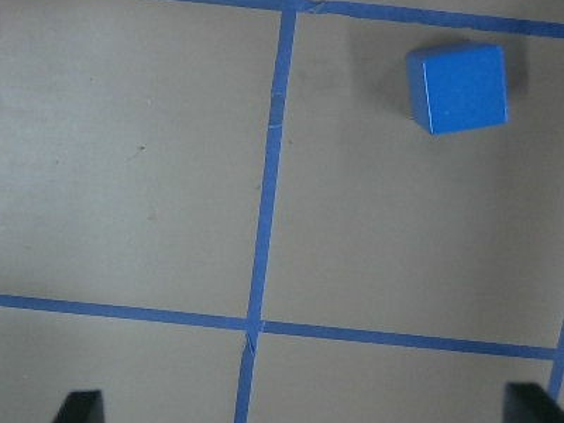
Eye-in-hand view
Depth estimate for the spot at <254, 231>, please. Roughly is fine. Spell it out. nineteen inches
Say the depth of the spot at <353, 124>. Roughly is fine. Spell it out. eighteen inches
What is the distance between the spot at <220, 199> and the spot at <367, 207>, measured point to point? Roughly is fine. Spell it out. four inches
